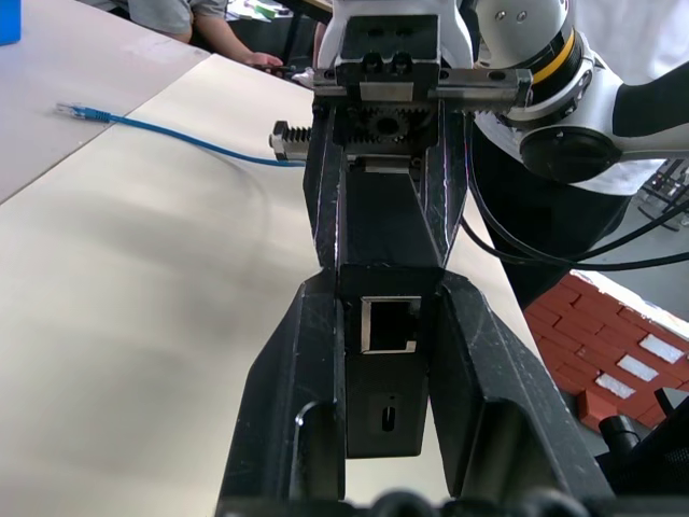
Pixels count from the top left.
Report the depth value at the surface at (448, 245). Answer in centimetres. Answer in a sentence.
The range from the camera to the surface at (448, 245) is 11.4 centimetres.
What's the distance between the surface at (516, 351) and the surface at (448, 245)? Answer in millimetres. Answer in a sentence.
The direct distance between the surface at (516, 351) and the surface at (448, 245) works out to 50 millimetres.
